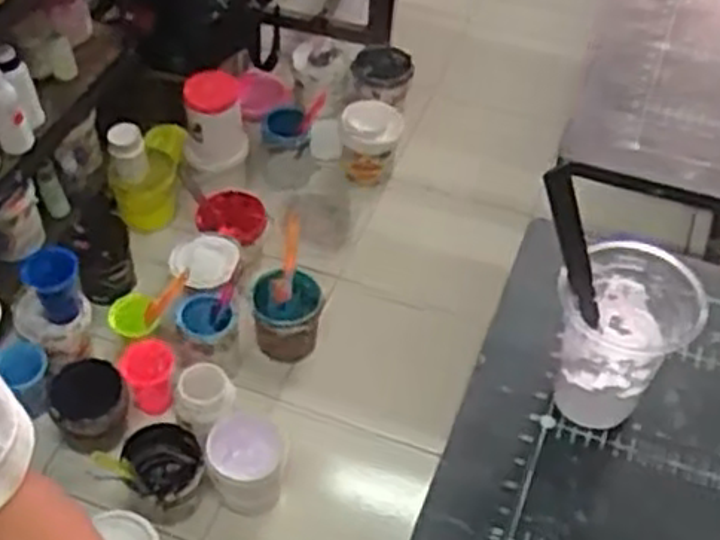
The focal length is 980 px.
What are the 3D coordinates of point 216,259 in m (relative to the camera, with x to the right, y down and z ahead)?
(-0.250, -0.018, 1.691)

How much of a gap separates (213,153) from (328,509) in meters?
0.707

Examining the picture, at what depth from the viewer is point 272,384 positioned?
5.495 ft

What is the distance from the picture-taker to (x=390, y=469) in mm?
1610

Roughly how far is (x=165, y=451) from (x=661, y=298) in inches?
41.32

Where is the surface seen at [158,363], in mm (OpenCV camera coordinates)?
(-334, 155, 1596)

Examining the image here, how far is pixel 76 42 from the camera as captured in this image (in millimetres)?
1808

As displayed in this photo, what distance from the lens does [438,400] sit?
1.884 metres

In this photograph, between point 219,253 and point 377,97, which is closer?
point 219,253

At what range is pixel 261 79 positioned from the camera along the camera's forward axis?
2.029 metres

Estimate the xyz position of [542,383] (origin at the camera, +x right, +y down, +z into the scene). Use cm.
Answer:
(13.4, 8.4, 73.1)

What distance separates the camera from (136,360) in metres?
1.592

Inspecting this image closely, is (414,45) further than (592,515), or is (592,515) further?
(414,45)

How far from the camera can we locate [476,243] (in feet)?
6.349

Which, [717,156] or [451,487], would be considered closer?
[451,487]

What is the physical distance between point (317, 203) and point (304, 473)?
1.821 ft

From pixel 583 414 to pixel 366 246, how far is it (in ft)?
3.982

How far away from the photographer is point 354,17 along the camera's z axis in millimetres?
2388

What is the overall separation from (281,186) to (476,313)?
0.486 metres

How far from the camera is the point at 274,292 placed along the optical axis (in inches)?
66.73

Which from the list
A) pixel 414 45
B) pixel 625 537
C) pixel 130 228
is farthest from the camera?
pixel 414 45

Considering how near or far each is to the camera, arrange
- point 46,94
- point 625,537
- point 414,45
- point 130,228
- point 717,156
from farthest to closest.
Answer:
point 414,45, point 130,228, point 46,94, point 717,156, point 625,537

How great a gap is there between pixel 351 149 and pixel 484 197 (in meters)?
0.287
